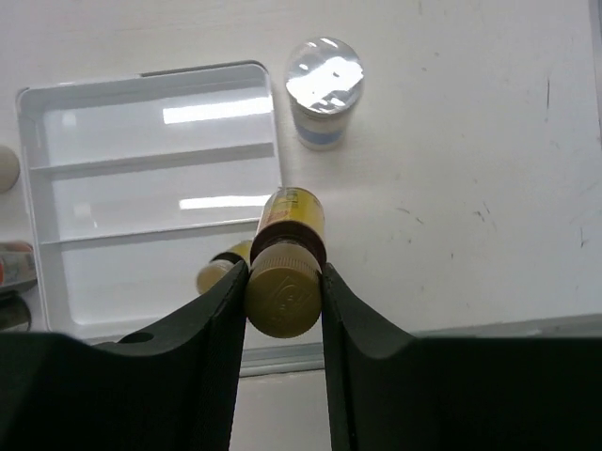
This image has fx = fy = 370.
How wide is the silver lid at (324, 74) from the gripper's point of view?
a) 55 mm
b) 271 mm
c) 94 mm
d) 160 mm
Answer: a)
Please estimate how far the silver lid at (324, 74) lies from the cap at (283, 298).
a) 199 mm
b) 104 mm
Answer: a)
